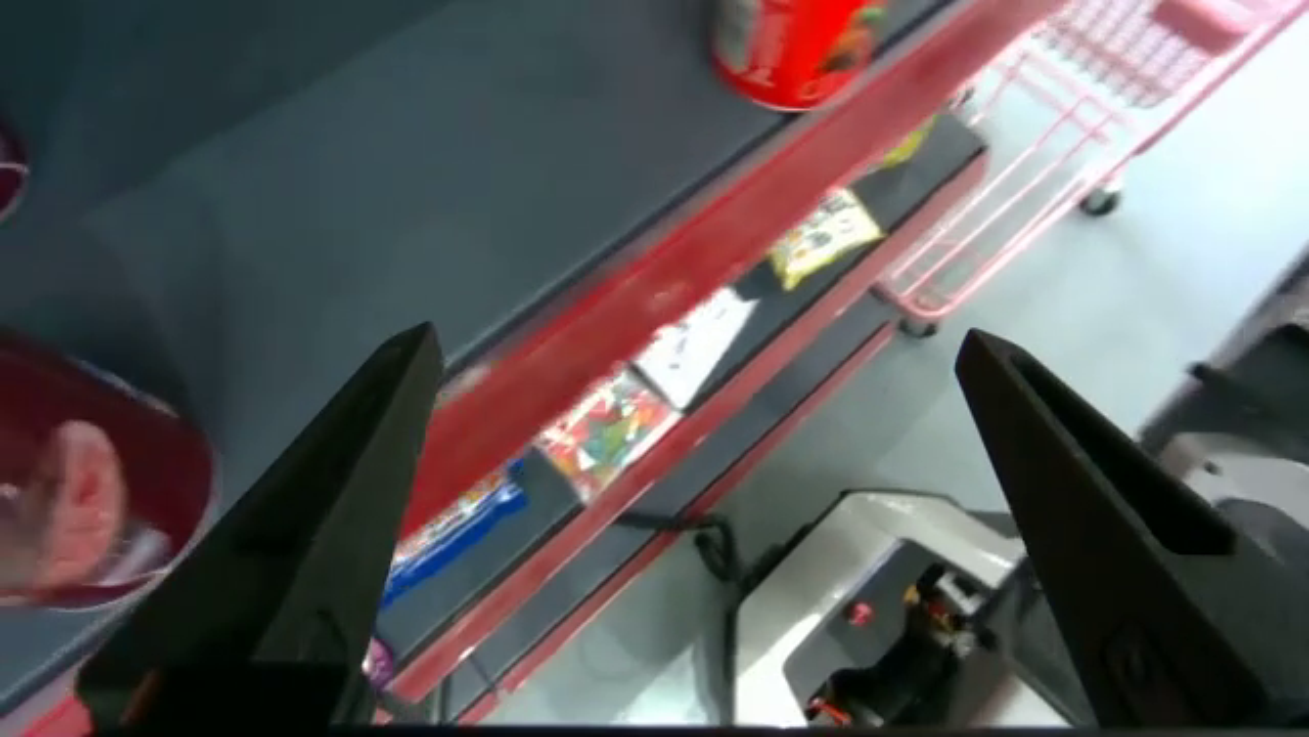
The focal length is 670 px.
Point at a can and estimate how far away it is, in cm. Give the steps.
Position in the image: (792, 44)
Opposite edges: (712, 55), (872, 55)
Apparent size = 872 - 712 = 160 px
Real size ≈ 6.3 cm
Distance = focal length * real size / apparent size = 670 * 6.3 / 160 = 26.4 cm
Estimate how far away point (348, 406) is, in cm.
9.7
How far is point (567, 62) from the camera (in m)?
0.281
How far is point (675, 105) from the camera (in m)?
0.273
